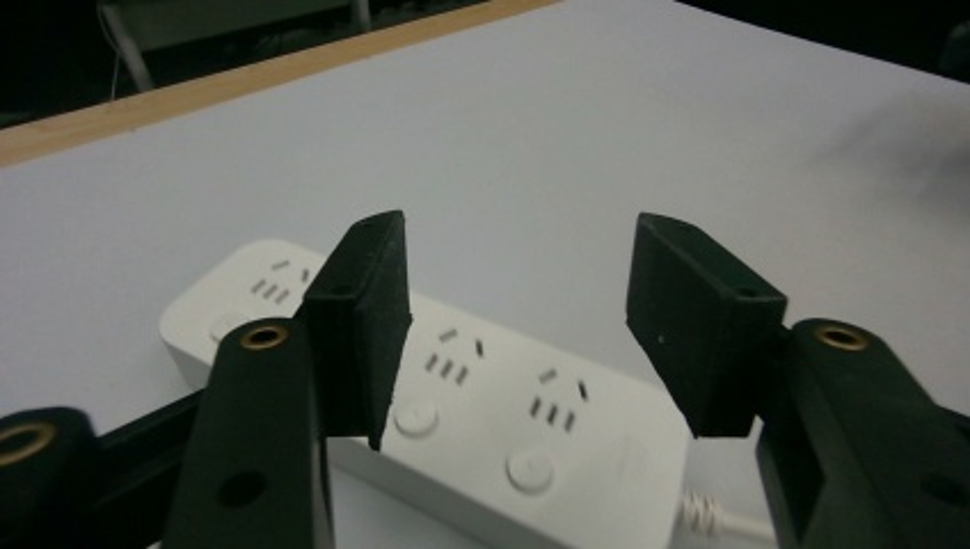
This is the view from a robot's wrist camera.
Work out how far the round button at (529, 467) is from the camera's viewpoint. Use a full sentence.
The round button at (529, 467) has a depth from the camera of 0.161 meters.
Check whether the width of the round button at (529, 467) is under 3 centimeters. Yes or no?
Yes.
